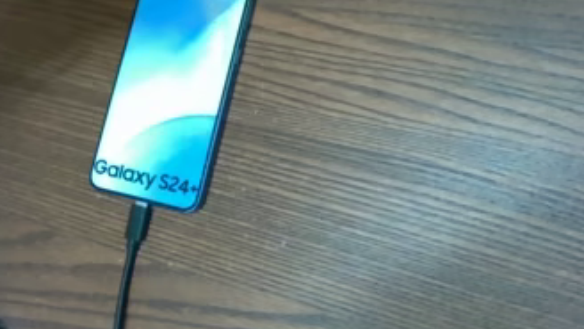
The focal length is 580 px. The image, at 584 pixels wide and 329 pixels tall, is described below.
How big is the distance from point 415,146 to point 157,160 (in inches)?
5.82

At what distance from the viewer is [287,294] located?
1.041 ft

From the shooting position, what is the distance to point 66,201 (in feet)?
1.19

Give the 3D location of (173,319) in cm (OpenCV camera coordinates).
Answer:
(-6.6, 8.7, 33.3)

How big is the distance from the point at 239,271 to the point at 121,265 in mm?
73

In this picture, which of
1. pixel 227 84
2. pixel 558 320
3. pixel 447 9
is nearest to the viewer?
pixel 558 320

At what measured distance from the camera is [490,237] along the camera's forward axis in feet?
0.96

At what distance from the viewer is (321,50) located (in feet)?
1.08

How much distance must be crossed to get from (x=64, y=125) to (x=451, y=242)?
0.25m

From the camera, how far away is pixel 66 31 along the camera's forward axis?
1.245 feet

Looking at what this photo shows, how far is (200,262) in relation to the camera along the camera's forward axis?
333 mm

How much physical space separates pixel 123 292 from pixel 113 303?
0.01 metres

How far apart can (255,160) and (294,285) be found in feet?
0.24

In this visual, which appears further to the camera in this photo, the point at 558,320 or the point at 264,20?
the point at 264,20

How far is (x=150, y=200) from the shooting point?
338mm

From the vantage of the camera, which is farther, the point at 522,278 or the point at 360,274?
the point at 360,274

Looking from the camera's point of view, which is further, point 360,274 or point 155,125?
point 155,125

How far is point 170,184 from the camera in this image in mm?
335

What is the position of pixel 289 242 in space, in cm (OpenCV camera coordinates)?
(-0.1, 4.3, 32.0)

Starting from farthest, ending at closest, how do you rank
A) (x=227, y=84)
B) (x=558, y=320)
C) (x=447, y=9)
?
1. (x=227, y=84)
2. (x=447, y=9)
3. (x=558, y=320)

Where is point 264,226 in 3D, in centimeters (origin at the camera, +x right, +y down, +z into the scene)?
(-1.5, 3.4, 32.5)

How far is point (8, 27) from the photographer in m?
0.39

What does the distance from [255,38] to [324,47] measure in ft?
0.14
